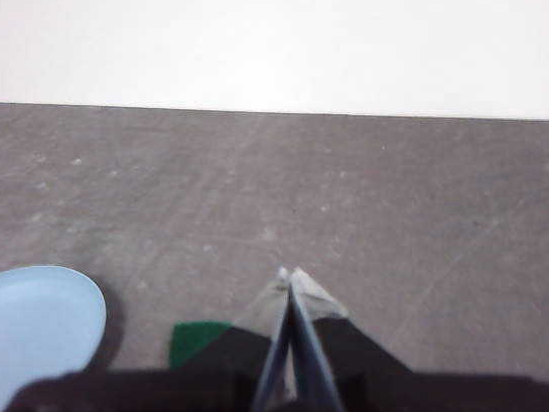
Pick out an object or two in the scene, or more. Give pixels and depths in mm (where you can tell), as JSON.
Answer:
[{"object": "cloth", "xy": [195, 340]}, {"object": "light blue plate", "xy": [21, 323], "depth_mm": 479}, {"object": "grey table", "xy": [413, 187], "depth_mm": 619}]

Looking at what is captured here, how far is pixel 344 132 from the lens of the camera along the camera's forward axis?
762mm

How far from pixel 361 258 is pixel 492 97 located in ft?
1.398

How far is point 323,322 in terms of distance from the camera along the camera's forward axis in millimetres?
98

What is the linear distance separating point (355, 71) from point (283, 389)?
0.716m

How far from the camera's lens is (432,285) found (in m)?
0.480

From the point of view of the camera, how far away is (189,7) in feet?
2.528

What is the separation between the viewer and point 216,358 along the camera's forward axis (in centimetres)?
8.4

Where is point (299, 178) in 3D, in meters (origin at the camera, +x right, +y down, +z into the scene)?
(0.037, -0.040, 0.658)

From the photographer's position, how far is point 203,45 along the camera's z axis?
804 millimetres

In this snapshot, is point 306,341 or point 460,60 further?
point 460,60

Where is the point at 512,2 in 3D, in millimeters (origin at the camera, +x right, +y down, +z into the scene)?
(353, -302, 659)

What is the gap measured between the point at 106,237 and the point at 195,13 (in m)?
0.420

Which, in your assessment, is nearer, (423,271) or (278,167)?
(423,271)

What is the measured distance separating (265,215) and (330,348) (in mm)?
510

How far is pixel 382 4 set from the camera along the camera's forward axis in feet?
2.297

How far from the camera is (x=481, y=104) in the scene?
760mm

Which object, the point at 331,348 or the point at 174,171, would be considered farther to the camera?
the point at 174,171
